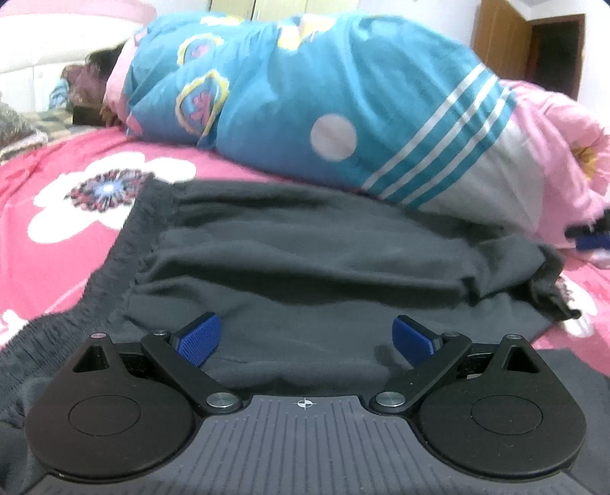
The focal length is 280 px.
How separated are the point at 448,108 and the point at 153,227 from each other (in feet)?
1.043

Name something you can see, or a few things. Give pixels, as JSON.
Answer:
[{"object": "pink flowered bedsheet", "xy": [57, 183]}]

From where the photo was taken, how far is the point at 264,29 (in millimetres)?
375

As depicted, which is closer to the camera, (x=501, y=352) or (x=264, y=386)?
(x=501, y=352)

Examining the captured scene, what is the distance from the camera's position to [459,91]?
0.252m

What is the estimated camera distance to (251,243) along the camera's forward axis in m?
0.179

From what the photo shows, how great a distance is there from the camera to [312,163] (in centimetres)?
35.0

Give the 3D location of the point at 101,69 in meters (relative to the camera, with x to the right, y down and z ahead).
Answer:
(-0.593, -0.522, 0.536)

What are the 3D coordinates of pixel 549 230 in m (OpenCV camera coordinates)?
(0.360, -0.029, 0.310)

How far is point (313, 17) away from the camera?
34.9 centimetres

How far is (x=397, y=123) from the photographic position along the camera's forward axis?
0.936 ft

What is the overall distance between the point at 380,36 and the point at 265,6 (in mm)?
1719

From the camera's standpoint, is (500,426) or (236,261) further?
(236,261)

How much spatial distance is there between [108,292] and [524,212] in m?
0.446

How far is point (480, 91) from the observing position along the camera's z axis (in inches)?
9.71

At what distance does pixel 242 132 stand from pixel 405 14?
2197mm

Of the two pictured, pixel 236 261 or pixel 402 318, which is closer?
pixel 402 318

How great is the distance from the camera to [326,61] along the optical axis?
0.298 meters
